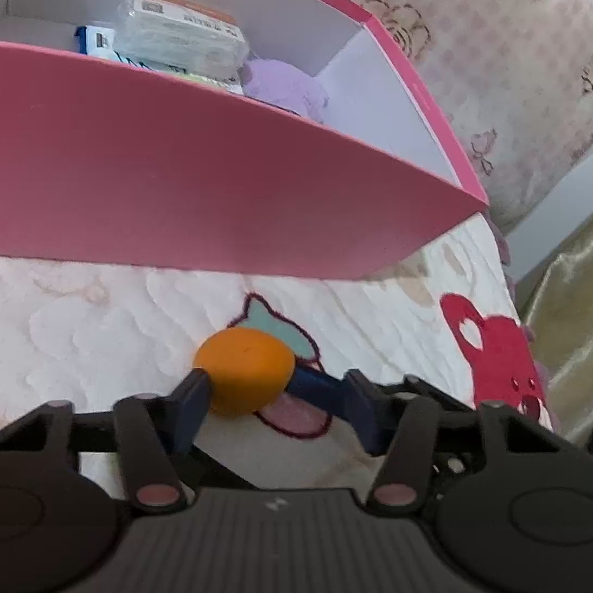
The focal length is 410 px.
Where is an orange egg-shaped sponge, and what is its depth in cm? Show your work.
Pixel: (249, 365)
Edges: (229, 328), (264, 406)
Span in the image = sqrt((264 - 229)^2 + (406 - 328)^2) = 85 px
True span ≈ 3.7 cm
Distance = focal length * true span / span in the image = 410 * 3.7 / 85 = 17.8 cm
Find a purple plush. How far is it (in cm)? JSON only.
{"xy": [274, 82], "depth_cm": 27.6}
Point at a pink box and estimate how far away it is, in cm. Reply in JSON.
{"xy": [24, 145], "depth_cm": 10.0}
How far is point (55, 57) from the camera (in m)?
0.08
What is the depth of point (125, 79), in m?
0.09
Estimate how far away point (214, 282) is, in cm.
21.2
